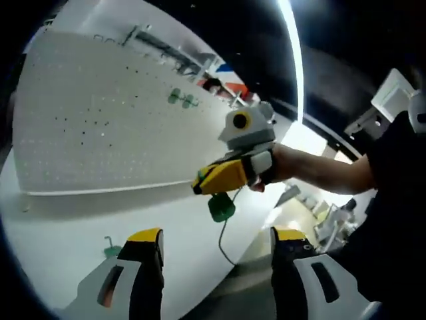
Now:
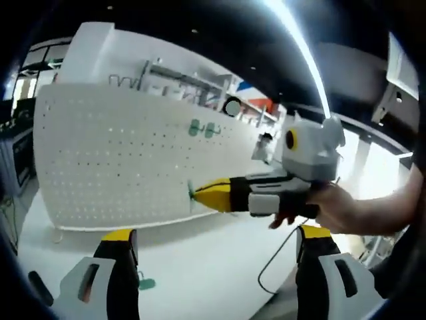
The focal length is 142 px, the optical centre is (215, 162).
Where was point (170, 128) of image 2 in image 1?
[152, 93]
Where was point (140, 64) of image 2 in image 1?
[128, 28]
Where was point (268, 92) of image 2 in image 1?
[246, 79]
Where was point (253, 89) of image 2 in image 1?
[232, 73]
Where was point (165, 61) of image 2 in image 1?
[153, 29]
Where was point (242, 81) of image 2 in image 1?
[224, 63]
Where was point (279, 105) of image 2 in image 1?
[255, 94]
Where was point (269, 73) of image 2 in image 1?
[252, 61]
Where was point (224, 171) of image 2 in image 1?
[192, 143]
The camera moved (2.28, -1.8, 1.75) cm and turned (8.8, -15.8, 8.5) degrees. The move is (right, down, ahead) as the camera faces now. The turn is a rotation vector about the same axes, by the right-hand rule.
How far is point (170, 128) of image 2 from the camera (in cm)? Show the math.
Same point in image 1: (152, 93)
Lens distortion: too large to triangulate
Depth by eye ≈ 31.7 cm
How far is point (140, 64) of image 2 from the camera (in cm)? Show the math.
Same point in image 1: (128, 28)
Lens distortion: too large to triangulate
Depth by eye ≈ 189.8 cm
